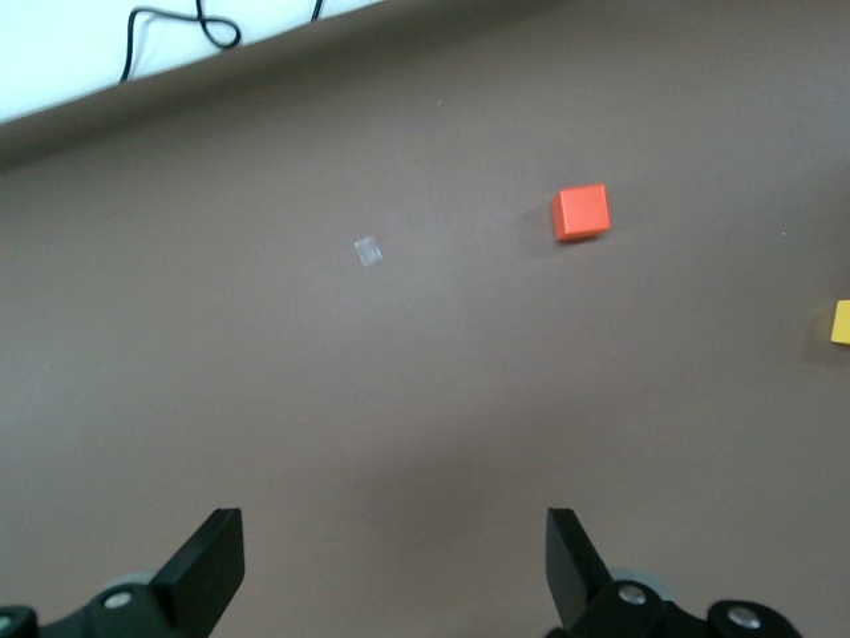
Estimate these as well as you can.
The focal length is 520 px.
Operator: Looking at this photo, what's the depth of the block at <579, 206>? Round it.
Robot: Approximately 56 cm.
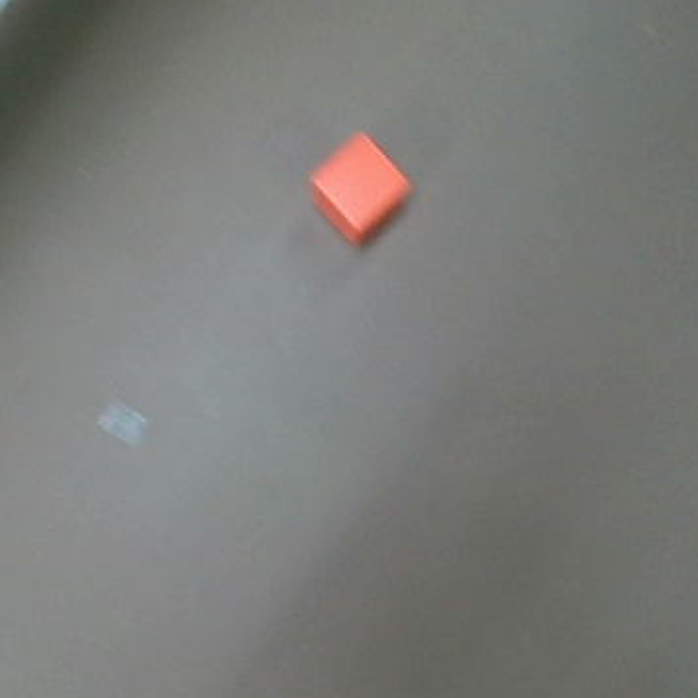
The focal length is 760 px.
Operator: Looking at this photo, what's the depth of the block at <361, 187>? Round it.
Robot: Approximately 53 cm.
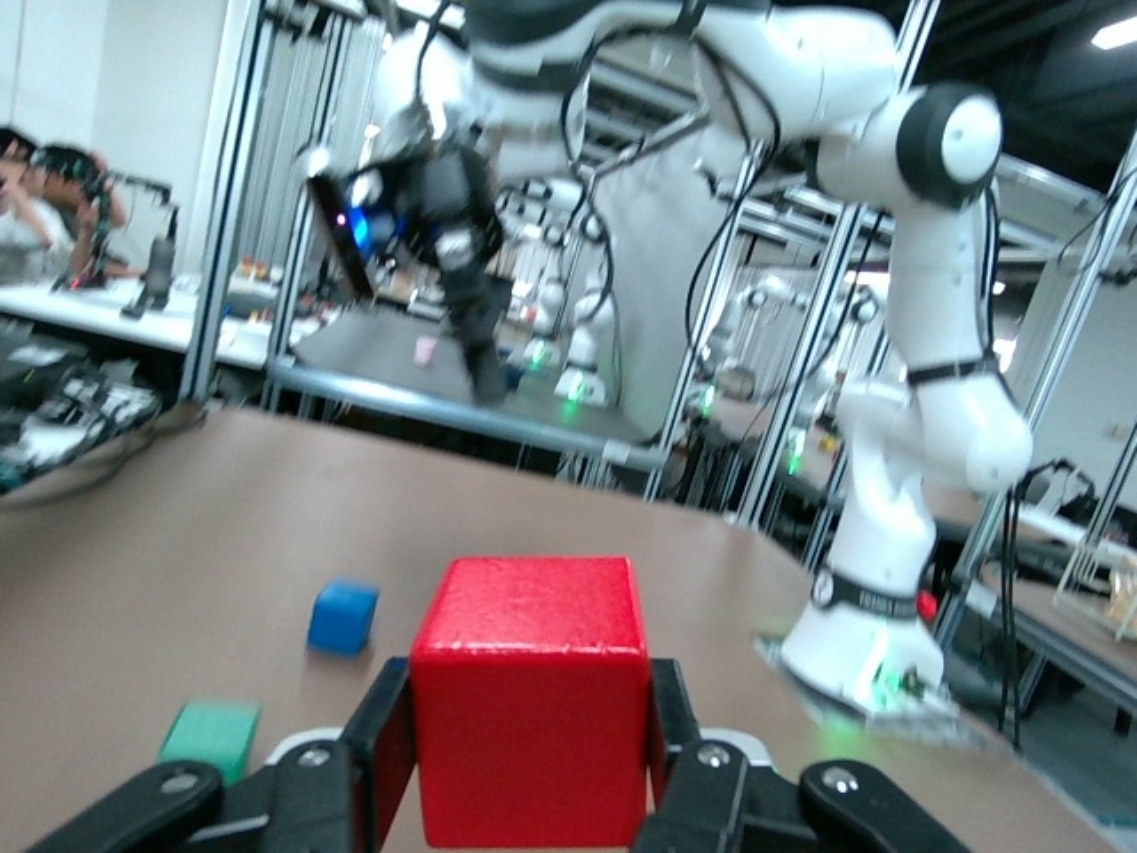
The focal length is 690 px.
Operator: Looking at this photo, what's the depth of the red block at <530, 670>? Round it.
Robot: Approximately 14 cm.
